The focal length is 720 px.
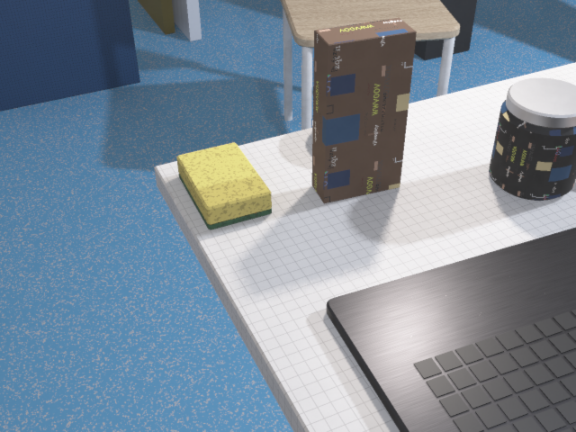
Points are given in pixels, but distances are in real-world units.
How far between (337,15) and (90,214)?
0.87 metres

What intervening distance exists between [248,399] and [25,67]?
4.947ft

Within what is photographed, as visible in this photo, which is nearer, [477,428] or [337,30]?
[477,428]

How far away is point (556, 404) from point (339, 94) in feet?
1.08

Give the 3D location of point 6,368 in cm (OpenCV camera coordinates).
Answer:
(-61.2, 33.2, 156.6)

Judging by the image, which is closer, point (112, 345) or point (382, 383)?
point (382, 383)

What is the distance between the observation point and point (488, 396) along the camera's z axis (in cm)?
53.9

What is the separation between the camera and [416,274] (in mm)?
647

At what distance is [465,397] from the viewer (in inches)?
21.15

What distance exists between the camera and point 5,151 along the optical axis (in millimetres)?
2266

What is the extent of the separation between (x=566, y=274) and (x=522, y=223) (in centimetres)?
9.1

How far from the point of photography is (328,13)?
6.403 feet

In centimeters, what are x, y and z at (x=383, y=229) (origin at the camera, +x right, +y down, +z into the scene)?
(9.6, 1.4, 71.7)

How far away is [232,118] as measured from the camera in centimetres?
242.2

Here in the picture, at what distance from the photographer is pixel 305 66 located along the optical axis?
187.5 centimetres

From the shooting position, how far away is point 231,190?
725mm

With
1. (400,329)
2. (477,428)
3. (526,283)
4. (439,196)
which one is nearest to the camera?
(477,428)
